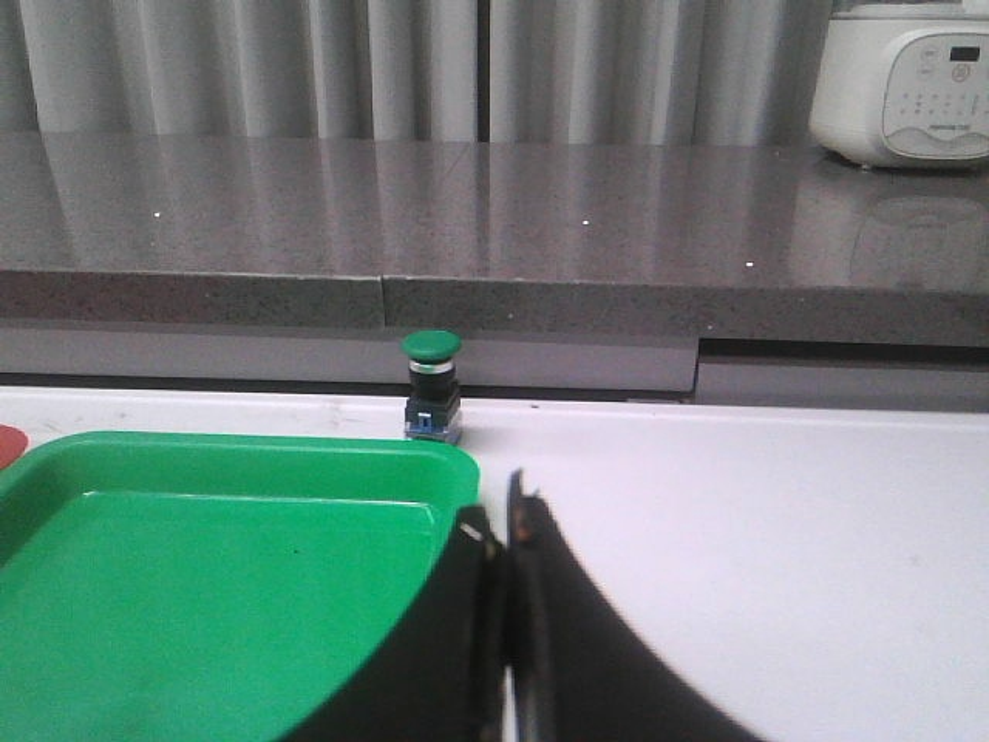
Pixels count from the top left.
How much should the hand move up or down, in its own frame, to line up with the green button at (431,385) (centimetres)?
It's 11.6 cm down.

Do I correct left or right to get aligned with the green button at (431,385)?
Going by the photo, left.

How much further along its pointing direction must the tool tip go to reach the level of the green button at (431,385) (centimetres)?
34.1 cm along the approach axis.

